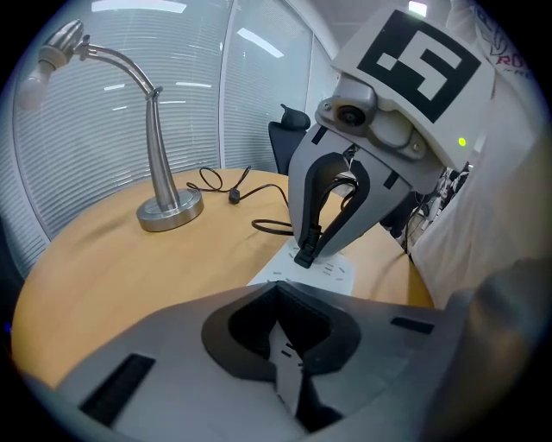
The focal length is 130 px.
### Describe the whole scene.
Two grey grippers with black inner fingers are over a round wooden table, and the far one holds a black plug near a white power strip. A metal desk lamp with a bare bulb stands on the left, with a black cable lying across the table. Behind are glass panels with blinds, a dark office chair and a pale curtain-like sheet on the right.

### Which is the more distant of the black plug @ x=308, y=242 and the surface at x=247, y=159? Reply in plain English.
The surface at x=247, y=159, I'd say.

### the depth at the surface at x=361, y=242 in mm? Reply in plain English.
213 millimeters or so.

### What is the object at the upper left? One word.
Lamp

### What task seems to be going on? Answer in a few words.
Plugging into a power strip

